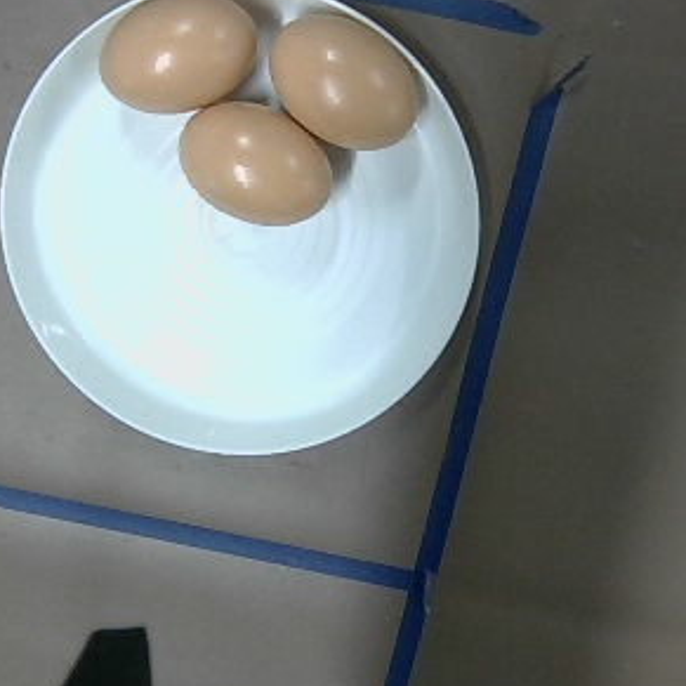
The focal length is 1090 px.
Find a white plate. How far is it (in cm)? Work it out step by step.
Pixel: (215, 331)
Edge pixels: (1, 216), (477, 216)
Span in pixels = 477 - 1 = 476 px
Real span ≈ 18.1 cm
Depth = focal length * real span / span in pixels = 1090 * 18.1 / 476 = 41.4 cm
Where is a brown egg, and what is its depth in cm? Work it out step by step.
Pixel: (253, 161)
Edge pixels: (180, 138), (330, 188)
Span in pixels = sqrt((330 - 180)^2 + (188 - 138)^2) = 158 px
Real span ≈ 5.6 cm
Depth = focal length * real span / span in pixels = 1090 * 5.6 / 158 = 38.6 cm
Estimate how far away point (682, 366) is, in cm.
43.6
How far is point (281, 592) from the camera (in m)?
0.47
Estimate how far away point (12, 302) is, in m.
0.44
